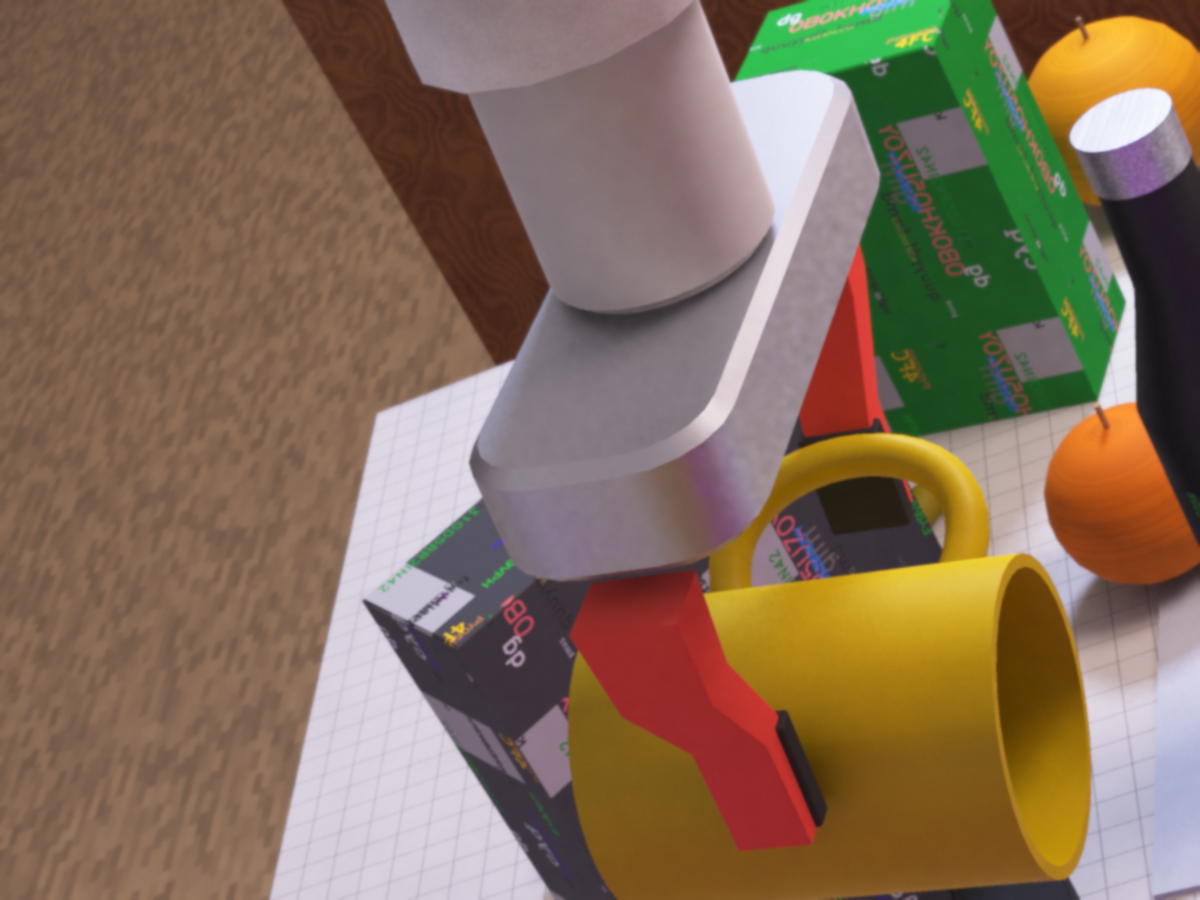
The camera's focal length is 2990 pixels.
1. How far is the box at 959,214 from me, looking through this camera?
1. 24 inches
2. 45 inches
2
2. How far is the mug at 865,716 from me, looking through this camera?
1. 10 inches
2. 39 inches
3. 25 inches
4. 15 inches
3
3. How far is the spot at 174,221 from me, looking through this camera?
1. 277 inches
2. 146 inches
2
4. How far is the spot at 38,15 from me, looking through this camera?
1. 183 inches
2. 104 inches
1
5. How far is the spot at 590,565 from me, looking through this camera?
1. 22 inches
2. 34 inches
1
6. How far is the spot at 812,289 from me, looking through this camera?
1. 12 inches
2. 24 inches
2
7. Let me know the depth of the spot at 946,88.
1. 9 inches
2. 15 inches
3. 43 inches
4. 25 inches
3
